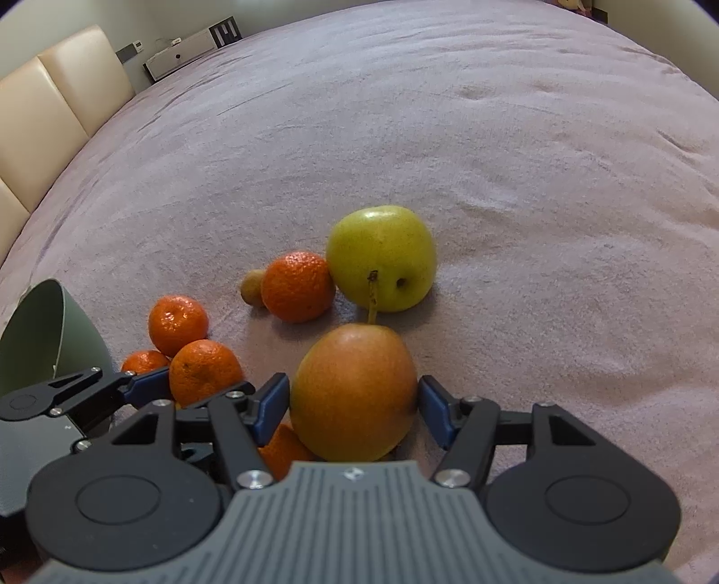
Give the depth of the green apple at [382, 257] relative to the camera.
The camera is 17.3 cm from the green apple at [382, 257].

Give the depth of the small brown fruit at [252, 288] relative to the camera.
The camera is 22.2 cm from the small brown fruit at [252, 288].

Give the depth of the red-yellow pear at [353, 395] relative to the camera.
The camera is 11.7 cm from the red-yellow pear at [353, 395].

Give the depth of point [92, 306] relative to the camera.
The camera is 30.3 cm from point [92, 306].

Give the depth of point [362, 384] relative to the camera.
The camera is 11.9 cm from point [362, 384].

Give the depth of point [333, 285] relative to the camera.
The camera is 20.8 cm from point [333, 285].

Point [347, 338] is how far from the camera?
13.0 cm, roughly.

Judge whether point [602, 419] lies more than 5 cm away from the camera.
yes

